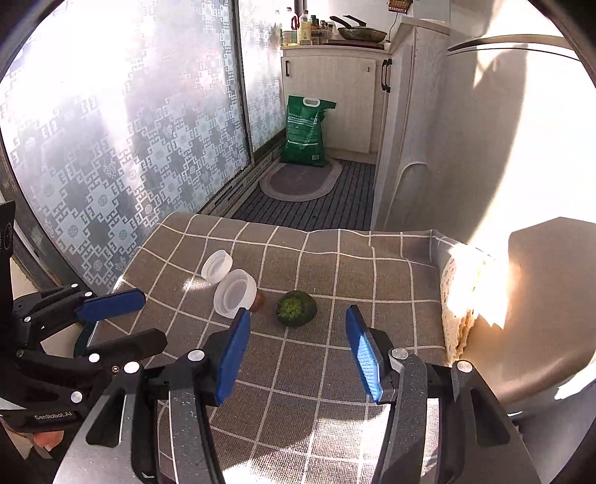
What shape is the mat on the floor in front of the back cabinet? The mat is roughly oval.
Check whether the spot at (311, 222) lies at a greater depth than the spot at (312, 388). Yes.
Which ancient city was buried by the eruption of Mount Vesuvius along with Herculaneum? Pompeii
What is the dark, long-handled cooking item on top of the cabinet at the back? Pan
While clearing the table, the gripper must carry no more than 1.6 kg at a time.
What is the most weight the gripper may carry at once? It may carry at most 1.6 kg at a time.
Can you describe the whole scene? A gripper with blue-tipped fingers is held over a table covered with a grey-brown checked cloth, where two small white containers or lids and a dark green item are lying. Behind the table is a narrow, sunlit kitchen area with patterned frosted glass on the left, a pale cabinet and a green bag on the floor. A large pale appliance or cabinet stands on the right.
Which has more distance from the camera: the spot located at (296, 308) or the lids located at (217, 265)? The lids.
